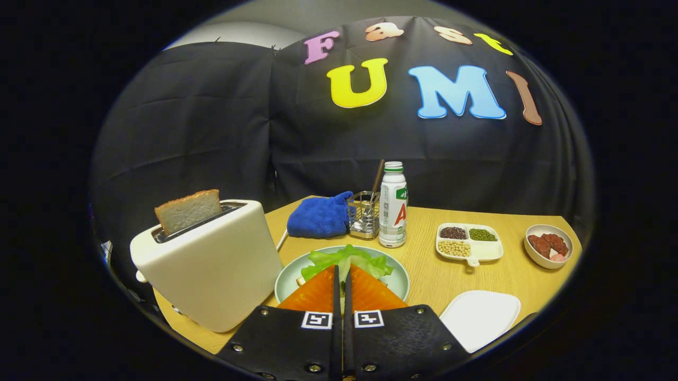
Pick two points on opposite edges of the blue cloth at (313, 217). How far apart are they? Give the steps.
Real span ≈ 15.8 cm
Edge pixels: (287, 222), (347, 212)
Span in pixels = √((347 - 287)² + (222 - 212)²) = 61 px
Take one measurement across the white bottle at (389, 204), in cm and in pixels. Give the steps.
Real span ≈ 5.6 cm
Edge pixels: (379, 204), (406, 204)
Span in pixels = 406 - 379 = 27 px
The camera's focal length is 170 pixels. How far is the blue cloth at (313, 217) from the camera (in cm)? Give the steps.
Depth = focal length · real span / span in pixels = 170 · 15.8 / 61 = 44.0 cm
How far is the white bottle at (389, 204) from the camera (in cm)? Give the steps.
Depth = focal length · real span / span in pixels = 170 · 5.6 / 27 = 35.3 cm
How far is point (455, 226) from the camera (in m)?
0.383
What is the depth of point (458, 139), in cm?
49.1
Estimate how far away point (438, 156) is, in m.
0.553
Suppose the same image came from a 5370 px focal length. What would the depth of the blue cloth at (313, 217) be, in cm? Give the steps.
Depth = focal length · real span / span in pixels = 5370 · 15.8 / 61 = 1390.9 cm
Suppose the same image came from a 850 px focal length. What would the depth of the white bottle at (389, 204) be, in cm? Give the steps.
Depth = focal length · real span / span in pixels = 850 · 5.6 / 27 = 176.3 cm
